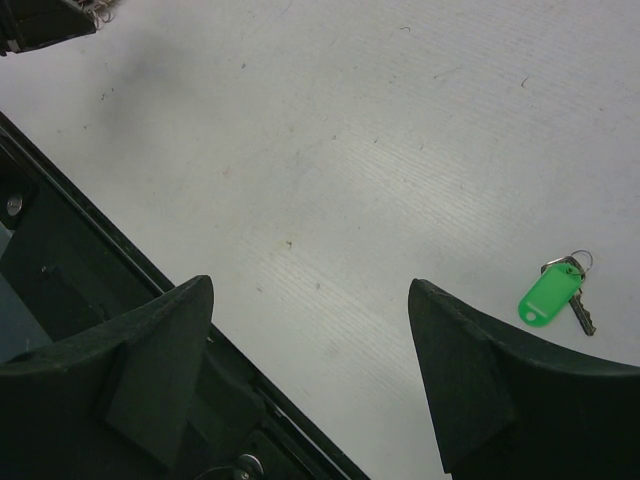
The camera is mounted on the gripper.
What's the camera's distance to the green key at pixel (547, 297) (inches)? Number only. 10.4
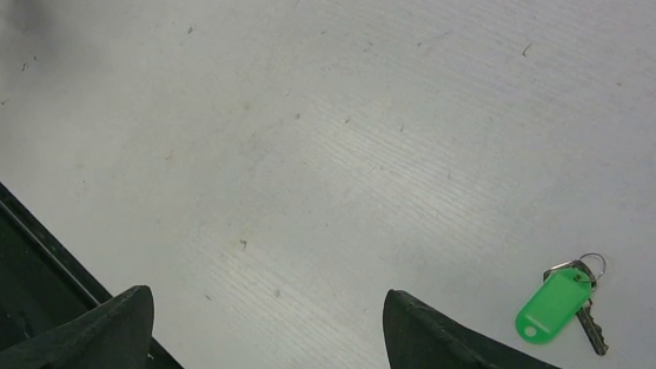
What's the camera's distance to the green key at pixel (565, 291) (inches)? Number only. 10.1
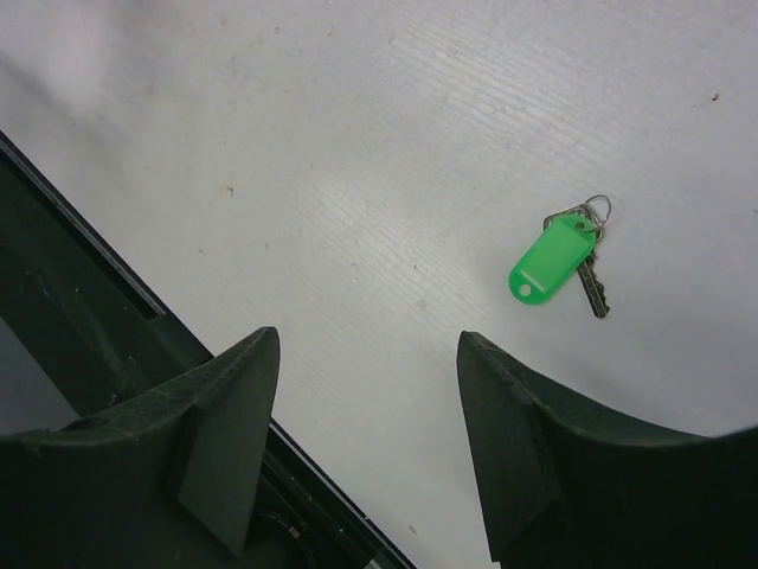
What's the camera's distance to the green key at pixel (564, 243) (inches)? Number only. 8.5
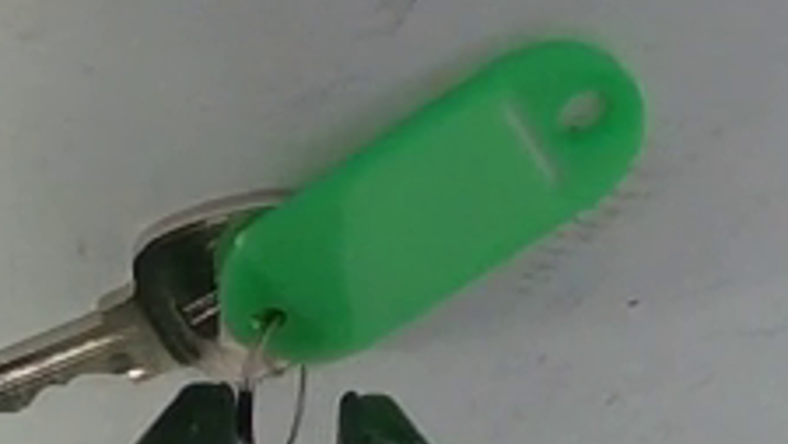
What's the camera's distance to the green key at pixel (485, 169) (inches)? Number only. 5.7
